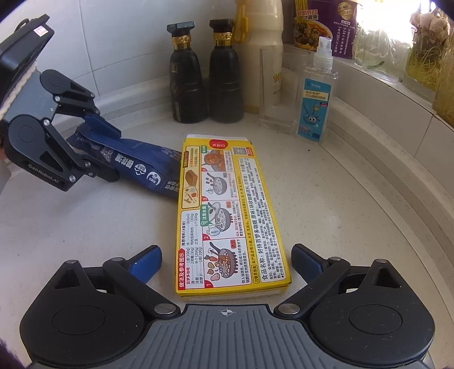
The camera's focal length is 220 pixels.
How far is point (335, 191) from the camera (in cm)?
19.3
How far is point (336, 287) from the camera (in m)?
0.070
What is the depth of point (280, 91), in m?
0.260
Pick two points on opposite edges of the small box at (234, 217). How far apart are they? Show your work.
True size: about 6.7 cm
Edge pixels: (177, 216), (275, 219)
Apparent size = sqrt((275 - 177)^2 + (219 - 216)^2) = 98 px
